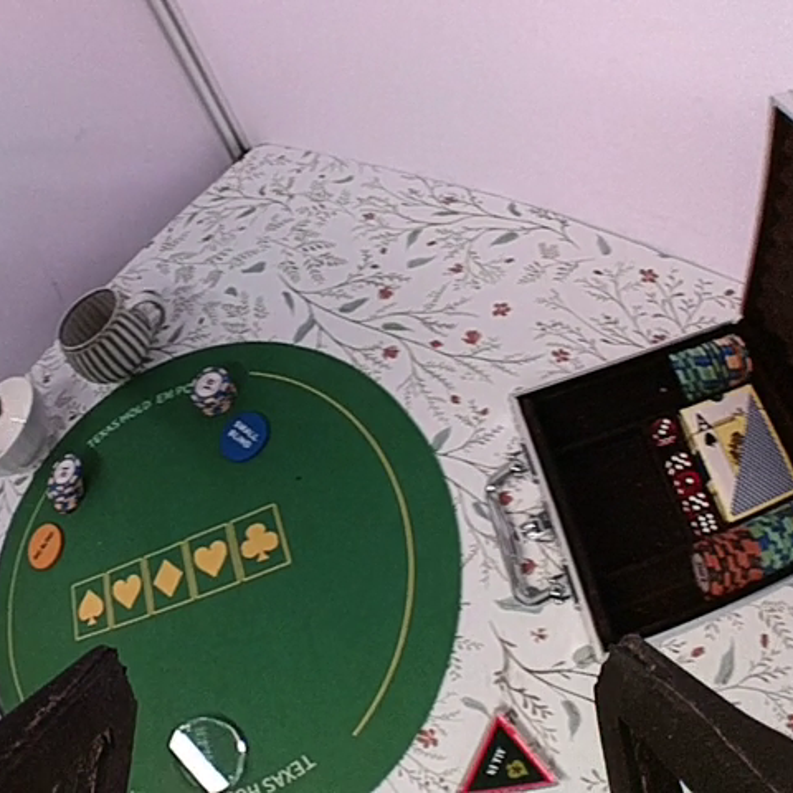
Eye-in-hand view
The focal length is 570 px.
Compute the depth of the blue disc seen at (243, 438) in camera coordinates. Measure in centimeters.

49.7 cm

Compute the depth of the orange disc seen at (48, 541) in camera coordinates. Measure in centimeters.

50.1 cm

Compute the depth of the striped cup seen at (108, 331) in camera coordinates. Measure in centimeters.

53.9 cm

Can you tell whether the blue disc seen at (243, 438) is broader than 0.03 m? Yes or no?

yes

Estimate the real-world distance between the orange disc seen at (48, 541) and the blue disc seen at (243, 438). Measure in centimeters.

23.9 cm

